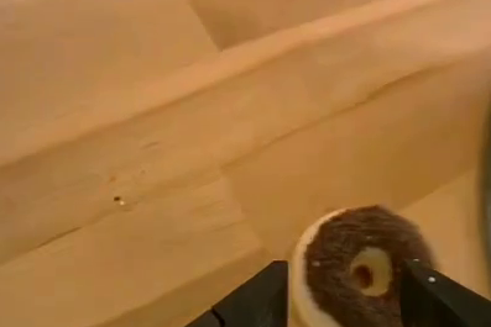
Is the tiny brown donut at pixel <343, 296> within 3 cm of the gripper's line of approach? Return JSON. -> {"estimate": true}
